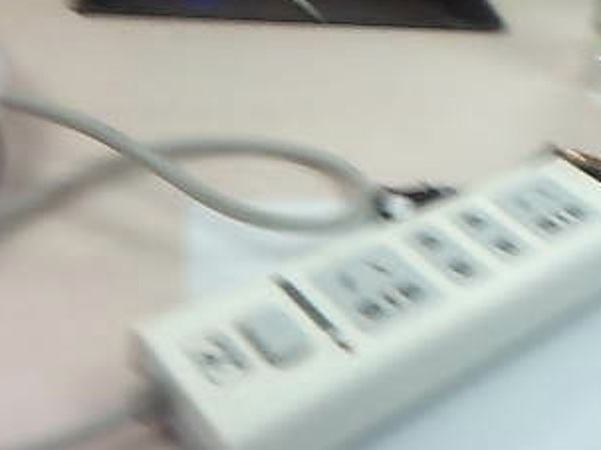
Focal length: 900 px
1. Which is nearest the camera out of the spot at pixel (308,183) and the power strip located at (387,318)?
Should be the power strip located at (387,318).
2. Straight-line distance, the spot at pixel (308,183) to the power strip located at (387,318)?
Close to 13.1 centimetres.
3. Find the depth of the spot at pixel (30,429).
Somewhere near 29.9 centimetres.
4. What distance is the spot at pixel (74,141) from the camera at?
The camera is 42.7 centimetres from the spot at pixel (74,141).
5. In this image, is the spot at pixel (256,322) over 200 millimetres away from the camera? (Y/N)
Y
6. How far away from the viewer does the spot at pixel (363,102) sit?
Looks like 47.5 centimetres.
